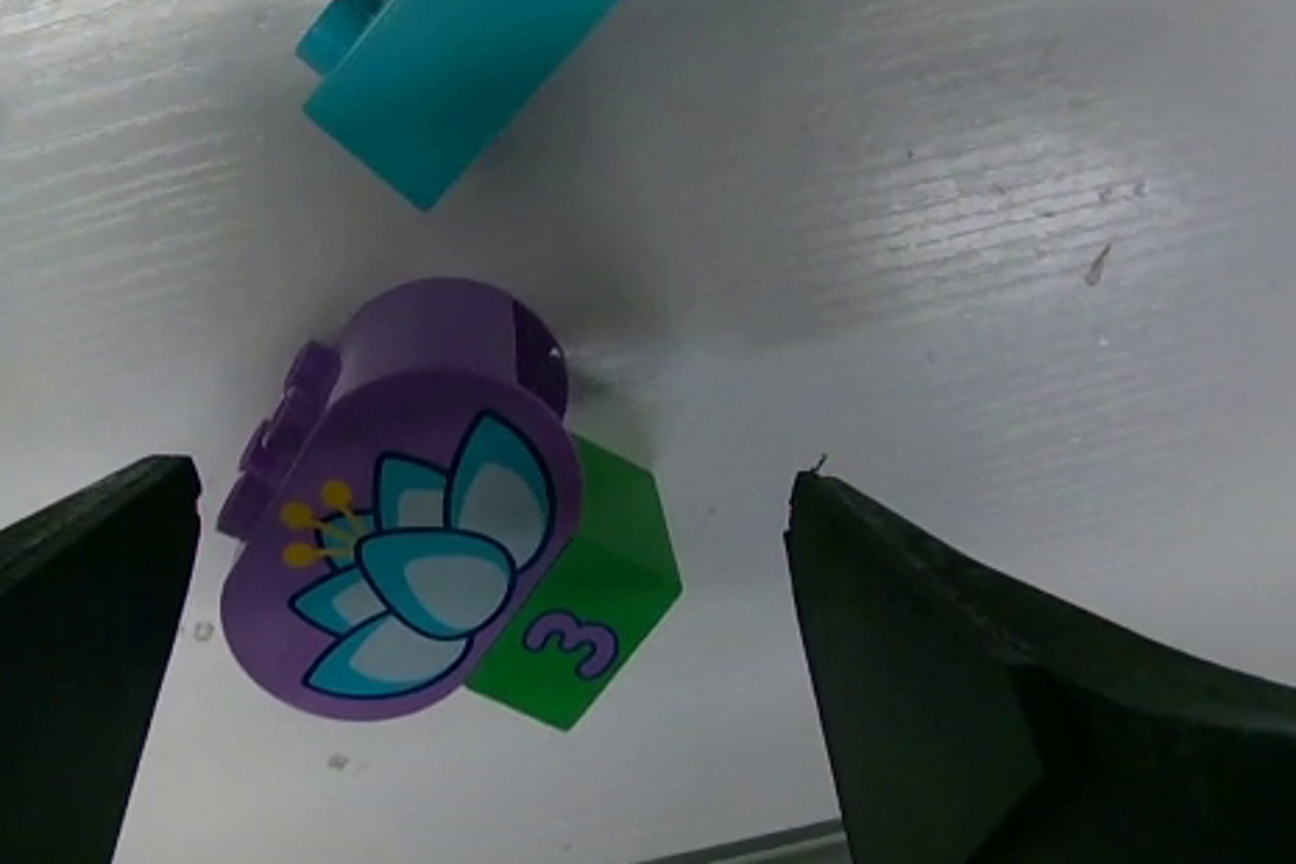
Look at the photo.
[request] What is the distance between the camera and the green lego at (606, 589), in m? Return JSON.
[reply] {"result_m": 0.158}
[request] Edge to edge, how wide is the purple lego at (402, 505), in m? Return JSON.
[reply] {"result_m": 0.044}
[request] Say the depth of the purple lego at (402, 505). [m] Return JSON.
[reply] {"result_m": 0.149}
